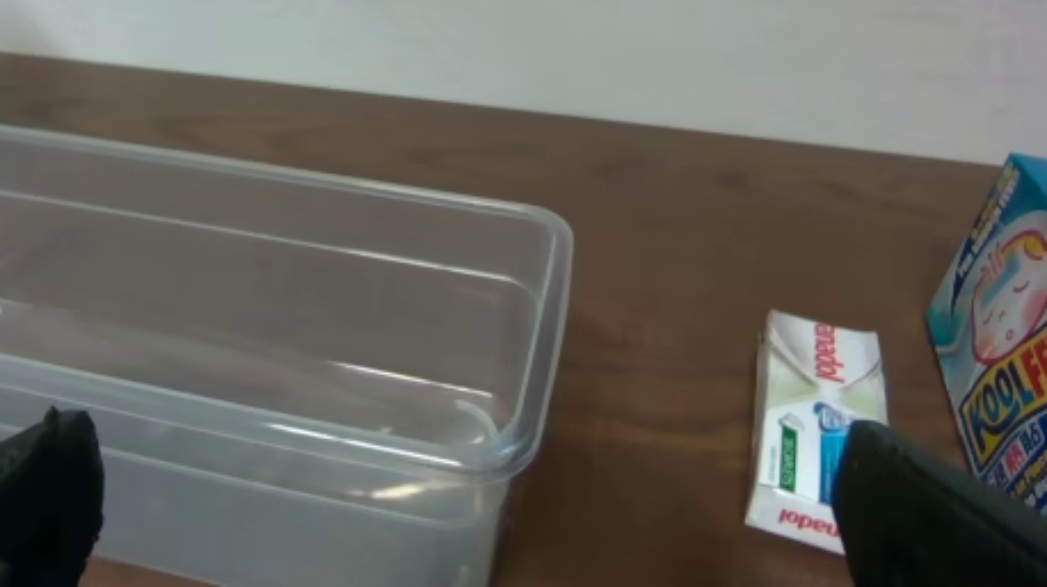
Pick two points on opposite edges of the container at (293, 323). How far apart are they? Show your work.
Physical size ≈ 15.8 cm
Edge pixels: (105, 553), (168, 151)
Size in pixels = sqrt((168 - 105)^2 + (553 - 151)^2) = 407 px
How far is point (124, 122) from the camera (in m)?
0.57
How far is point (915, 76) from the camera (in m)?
0.56
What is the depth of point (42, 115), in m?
0.57
